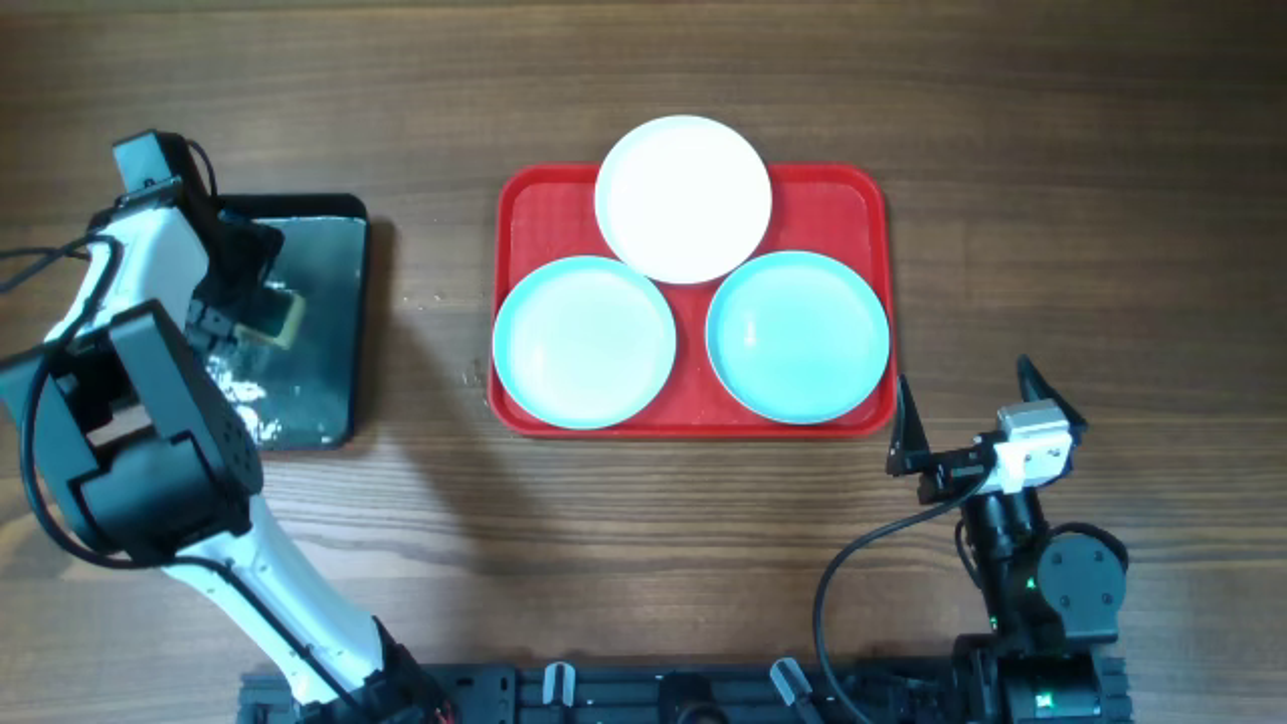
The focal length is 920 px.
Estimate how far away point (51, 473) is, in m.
0.49
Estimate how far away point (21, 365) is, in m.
0.49
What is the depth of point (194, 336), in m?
0.86
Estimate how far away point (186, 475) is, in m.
0.51
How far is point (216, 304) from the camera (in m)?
0.84
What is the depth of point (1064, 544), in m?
0.59
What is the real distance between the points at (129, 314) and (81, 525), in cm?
11.8
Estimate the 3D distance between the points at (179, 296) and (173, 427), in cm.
14.1
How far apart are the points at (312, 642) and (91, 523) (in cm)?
17.8
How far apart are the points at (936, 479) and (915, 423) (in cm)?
4.6
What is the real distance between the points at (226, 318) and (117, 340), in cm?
36.9
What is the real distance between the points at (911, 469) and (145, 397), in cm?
52.7
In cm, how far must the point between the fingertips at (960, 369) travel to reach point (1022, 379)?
5.0
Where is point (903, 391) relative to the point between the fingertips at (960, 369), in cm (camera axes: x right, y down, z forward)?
-5.0, 1.7, -1.7
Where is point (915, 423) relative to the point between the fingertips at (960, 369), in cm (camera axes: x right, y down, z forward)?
-4.8, 4.1, -4.0
